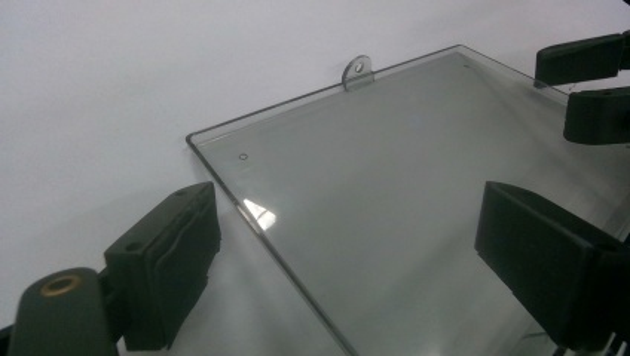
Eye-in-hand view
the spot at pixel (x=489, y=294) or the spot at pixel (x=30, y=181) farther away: The spot at pixel (x=489, y=294)
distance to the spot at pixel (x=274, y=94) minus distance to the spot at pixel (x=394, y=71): -3.3 cm
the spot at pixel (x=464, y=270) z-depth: 13.2 cm
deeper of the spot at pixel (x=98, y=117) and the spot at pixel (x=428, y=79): The spot at pixel (x=428, y=79)
